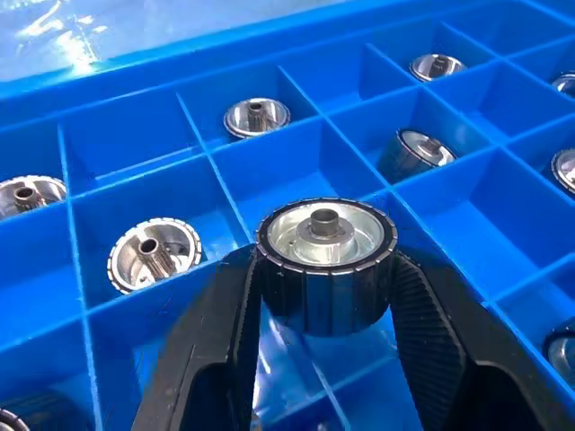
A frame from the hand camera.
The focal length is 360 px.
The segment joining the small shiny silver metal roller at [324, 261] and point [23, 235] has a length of 120 mm.
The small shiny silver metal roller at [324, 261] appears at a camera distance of 82 mm.
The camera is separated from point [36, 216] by 129 mm.
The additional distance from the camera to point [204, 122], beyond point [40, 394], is 73 mm.
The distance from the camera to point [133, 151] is 179 mm.
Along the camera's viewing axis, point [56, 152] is 158 mm out.
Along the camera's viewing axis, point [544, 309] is 143 mm out.
